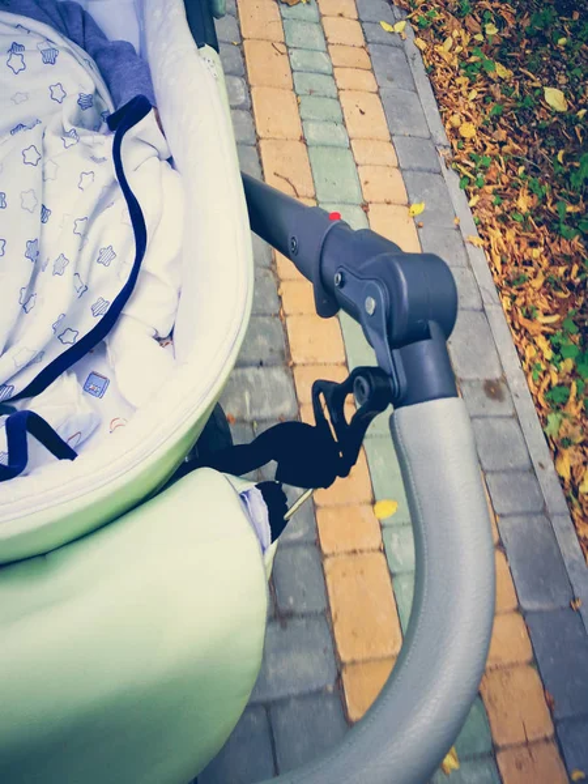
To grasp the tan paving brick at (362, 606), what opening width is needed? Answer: About 0.10 m.
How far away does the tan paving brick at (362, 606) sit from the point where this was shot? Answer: About 1.25 m.
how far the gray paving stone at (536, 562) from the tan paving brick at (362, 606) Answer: About 0.33 m.
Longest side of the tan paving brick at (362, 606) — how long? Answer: About 0.17 m.
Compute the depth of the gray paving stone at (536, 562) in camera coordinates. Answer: About 1.35 m.
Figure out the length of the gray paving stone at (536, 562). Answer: About 0.17 m.
